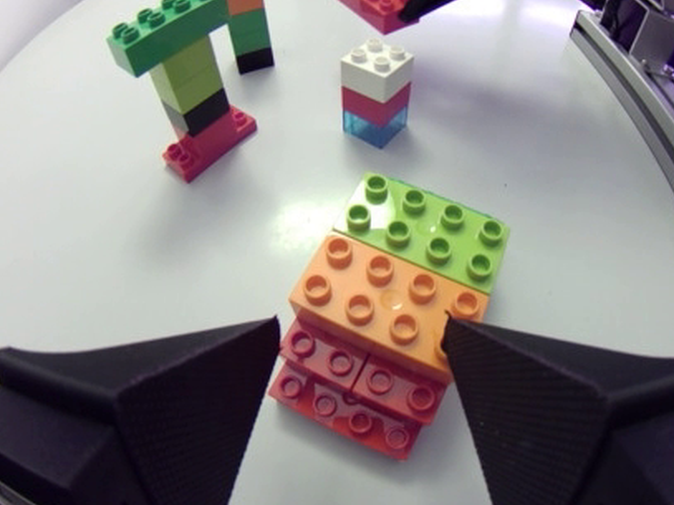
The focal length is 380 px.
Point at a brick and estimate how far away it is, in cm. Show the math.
Location: (401, 217)
Edges: (351, 198), (501, 261)
Apparent span = √((501 − 351)² + (261 − 198)²) = 163 px
True span ≈ 6.1 cm
Depth = focal length × true span / apparent span = 380 × 6.1 / 163 = 14.2 cm
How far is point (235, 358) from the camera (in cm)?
8.9
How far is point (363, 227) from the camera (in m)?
0.135
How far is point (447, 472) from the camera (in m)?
0.138
